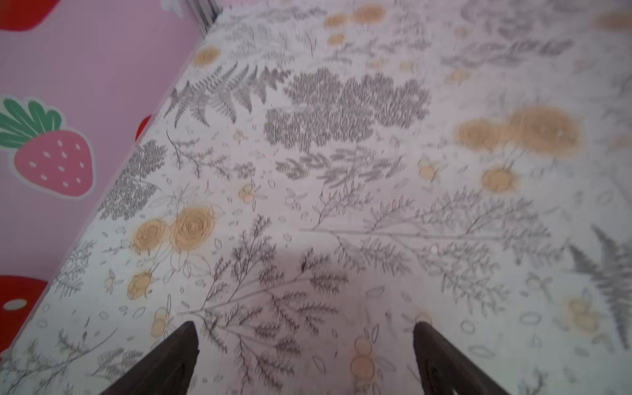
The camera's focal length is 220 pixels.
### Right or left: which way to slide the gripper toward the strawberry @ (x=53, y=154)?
left

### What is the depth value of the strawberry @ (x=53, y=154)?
approximately 245mm

